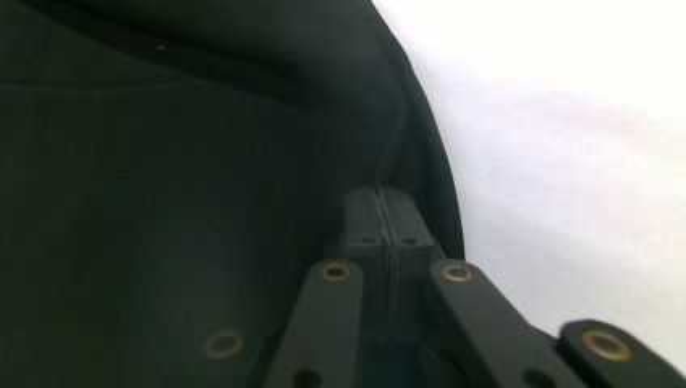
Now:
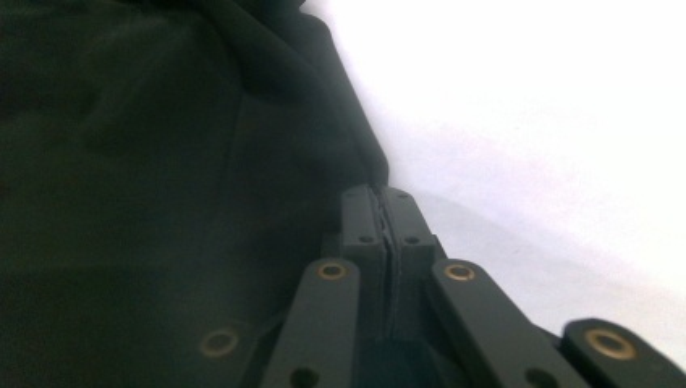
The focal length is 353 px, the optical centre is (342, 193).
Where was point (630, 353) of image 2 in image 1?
on the gripper
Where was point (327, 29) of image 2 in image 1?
out of view
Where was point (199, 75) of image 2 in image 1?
out of view
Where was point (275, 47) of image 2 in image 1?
out of view
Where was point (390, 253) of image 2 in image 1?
on the gripper
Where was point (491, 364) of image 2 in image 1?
on the gripper
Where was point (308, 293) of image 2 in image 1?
on the gripper
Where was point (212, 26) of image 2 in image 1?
out of view
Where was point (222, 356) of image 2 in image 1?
on the gripper
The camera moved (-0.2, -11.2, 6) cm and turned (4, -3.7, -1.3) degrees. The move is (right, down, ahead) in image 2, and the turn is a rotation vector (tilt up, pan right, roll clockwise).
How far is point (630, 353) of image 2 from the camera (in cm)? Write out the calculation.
Match in image 1: it moves with the camera, so can't triangulate
Estimated depth ≈ 5.3 cm
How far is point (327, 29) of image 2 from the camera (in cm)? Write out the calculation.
Match in image 1: out of view, so can't triangulate
Estimated depth ≈ 17.4 cm
